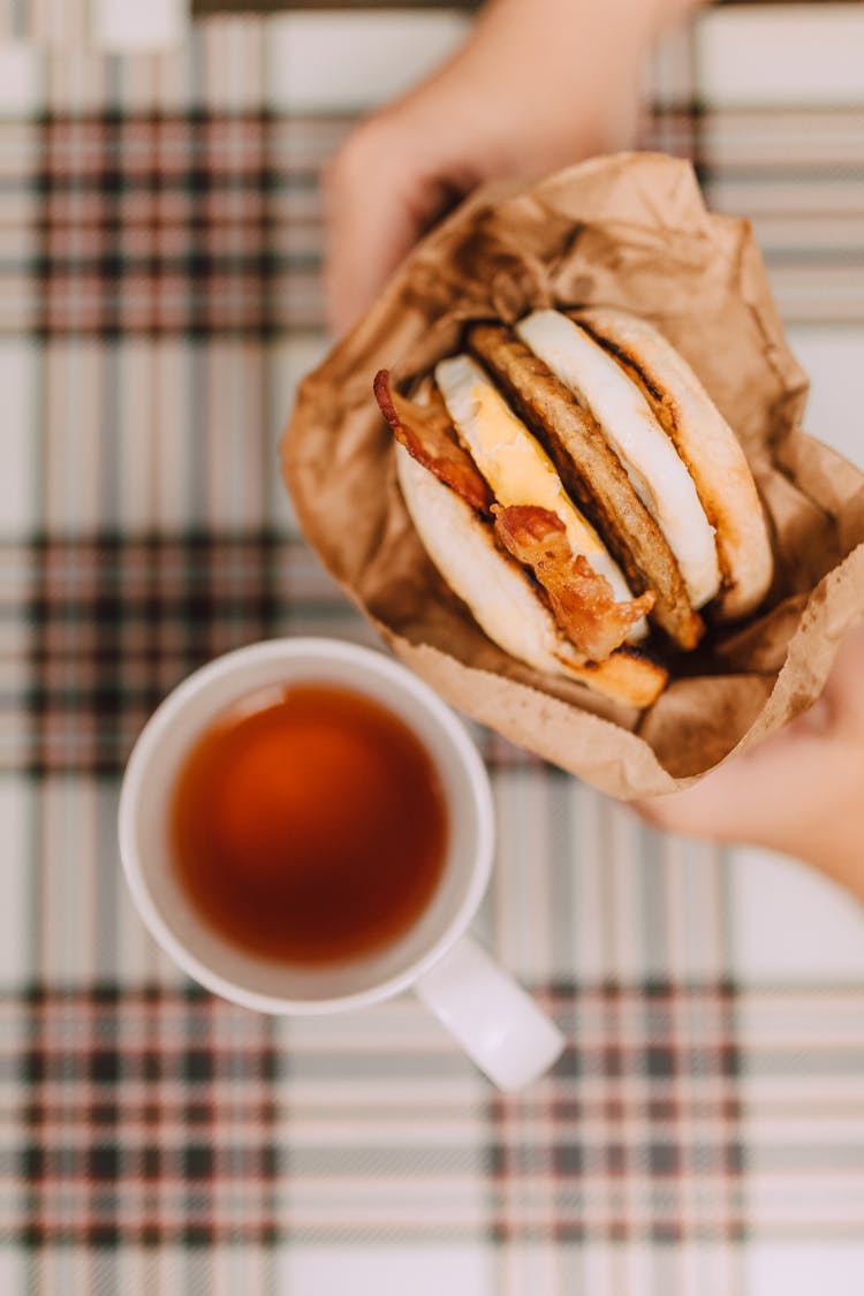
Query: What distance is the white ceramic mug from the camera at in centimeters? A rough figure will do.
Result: 44
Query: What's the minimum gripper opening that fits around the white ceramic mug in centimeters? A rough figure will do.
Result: 8
